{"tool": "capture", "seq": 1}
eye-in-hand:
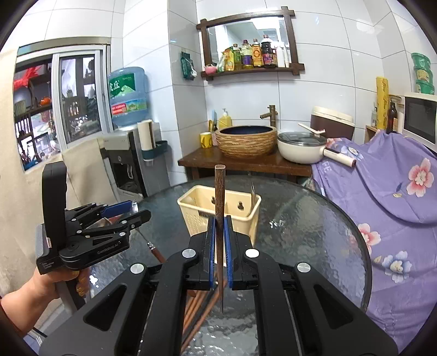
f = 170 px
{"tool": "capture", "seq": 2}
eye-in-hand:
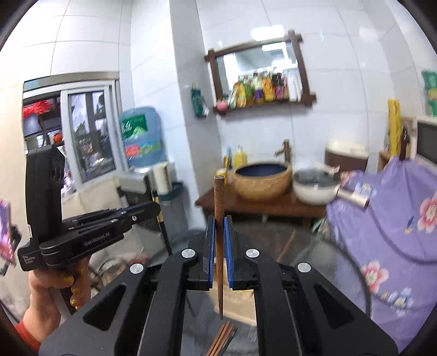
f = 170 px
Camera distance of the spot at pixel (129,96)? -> That's 1105 millimetres.
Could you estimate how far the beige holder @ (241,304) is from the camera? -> Roughly 272 millimetres.
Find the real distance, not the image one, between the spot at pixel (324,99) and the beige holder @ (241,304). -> Around 1202 millimetres.
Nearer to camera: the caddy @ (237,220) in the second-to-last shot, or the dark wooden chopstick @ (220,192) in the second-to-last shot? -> The dark wooden chopstick sits closer.
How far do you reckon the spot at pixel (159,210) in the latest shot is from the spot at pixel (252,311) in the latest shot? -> approx 292 millimetres
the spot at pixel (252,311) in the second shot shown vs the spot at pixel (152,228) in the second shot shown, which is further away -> The spot at pixel (152,228) in the second shot shown is farther.
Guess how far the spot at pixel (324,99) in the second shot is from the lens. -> Estimated at 884 millimetres.
